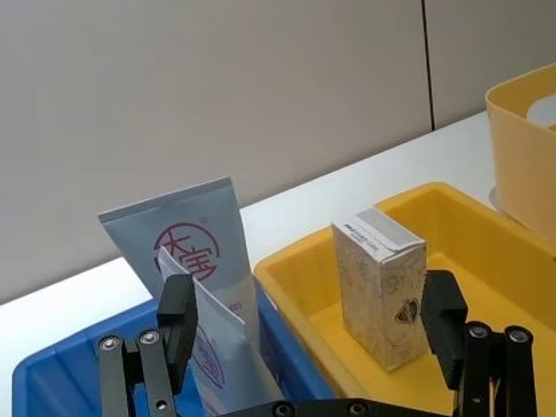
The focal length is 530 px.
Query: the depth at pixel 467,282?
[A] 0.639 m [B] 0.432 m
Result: [B] 0.432 m
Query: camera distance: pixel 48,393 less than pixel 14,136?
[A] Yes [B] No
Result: [A] Yes
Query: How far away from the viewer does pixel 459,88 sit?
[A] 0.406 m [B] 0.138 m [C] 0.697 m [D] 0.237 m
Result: [C] 0.697 m
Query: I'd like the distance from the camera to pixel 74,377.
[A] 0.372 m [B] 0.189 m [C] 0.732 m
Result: [A] 0.372 m
